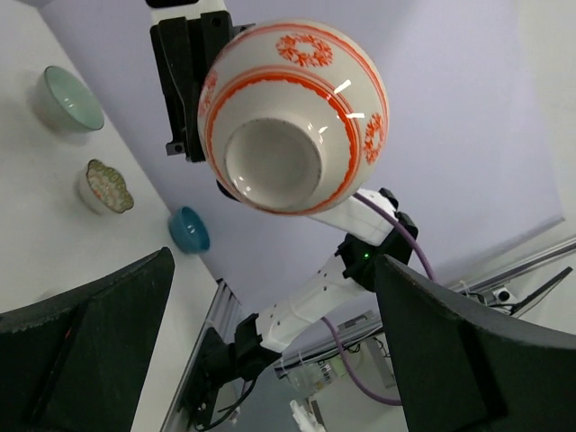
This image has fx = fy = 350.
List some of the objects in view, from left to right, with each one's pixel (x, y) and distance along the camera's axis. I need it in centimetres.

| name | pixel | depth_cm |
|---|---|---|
| light green bowl | [67, 103] | 59.2 |
| blue bowl | [188, 231] | 82.8 |
| clear plastic container | [310, 379] | 102.5 |

